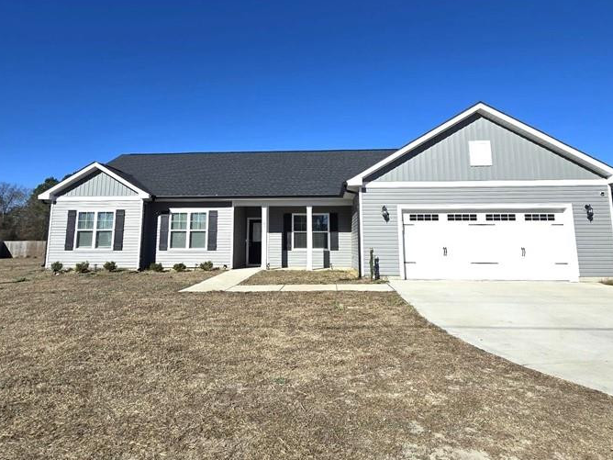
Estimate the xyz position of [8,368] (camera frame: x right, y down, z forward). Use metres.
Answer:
(-3.59, 1.64, 4.97)

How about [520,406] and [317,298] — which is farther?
[317,298]

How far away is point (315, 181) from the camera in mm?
18060

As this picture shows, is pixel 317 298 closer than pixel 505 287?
Yes

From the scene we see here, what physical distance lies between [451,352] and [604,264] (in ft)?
33.9

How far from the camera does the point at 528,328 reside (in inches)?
279

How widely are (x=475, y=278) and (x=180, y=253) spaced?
38.5ft

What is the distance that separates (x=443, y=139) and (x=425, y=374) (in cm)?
1046

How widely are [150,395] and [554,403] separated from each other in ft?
13.0

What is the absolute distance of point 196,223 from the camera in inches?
699

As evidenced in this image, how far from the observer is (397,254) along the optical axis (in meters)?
13.3

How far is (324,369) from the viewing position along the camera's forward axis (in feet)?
16.4

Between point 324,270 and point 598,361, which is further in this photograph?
point 324,270

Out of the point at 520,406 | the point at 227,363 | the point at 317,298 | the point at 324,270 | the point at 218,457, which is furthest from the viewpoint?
the point at 324,270

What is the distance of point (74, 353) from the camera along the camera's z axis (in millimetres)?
5606

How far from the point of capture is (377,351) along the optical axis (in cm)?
573

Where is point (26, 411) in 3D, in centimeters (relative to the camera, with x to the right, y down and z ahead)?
(-258, 165, 384)

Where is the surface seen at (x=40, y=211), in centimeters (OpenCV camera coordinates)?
(-3009, -220, 4493)

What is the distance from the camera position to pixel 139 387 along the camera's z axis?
174 inches

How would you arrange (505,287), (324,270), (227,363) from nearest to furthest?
(227,363)
(505,287)
(324,270)

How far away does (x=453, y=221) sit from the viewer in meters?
13.4

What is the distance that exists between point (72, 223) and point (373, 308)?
572 inches

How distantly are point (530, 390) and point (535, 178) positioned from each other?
35.5 ft
